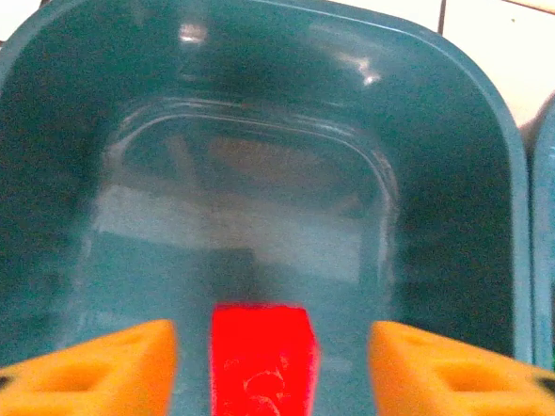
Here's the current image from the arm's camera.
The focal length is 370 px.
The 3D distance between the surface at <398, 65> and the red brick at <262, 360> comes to 10.9 cm.
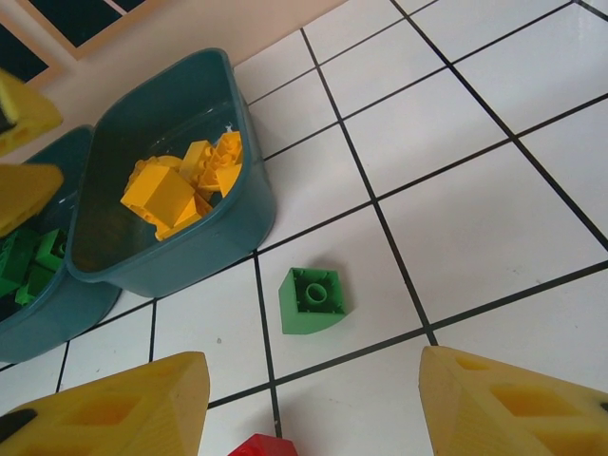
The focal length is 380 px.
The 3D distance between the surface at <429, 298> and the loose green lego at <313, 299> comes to 6.9 cm.
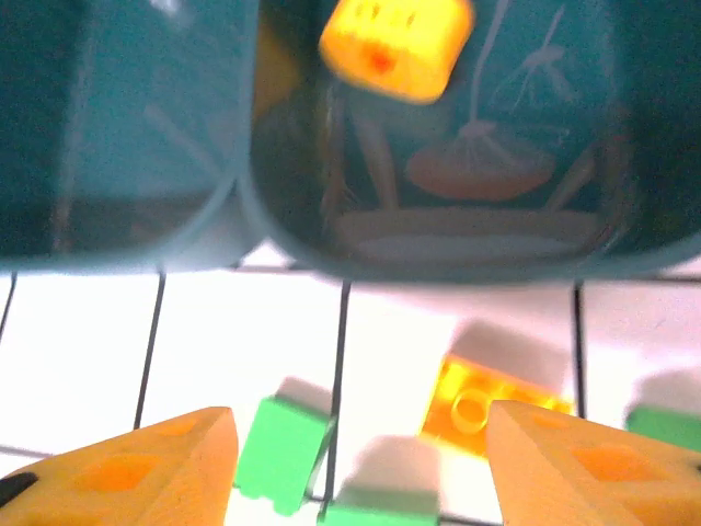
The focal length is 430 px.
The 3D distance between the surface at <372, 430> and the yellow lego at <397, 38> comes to 16.5 cm.
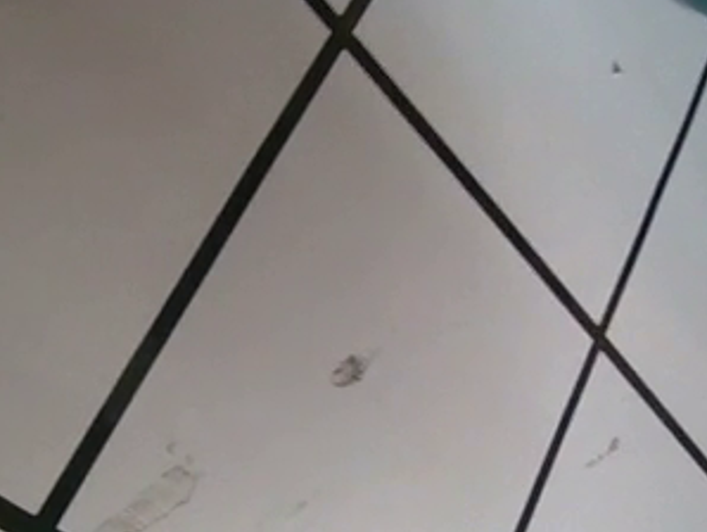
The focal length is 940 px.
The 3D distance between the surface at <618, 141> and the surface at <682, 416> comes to 7.6 cm.
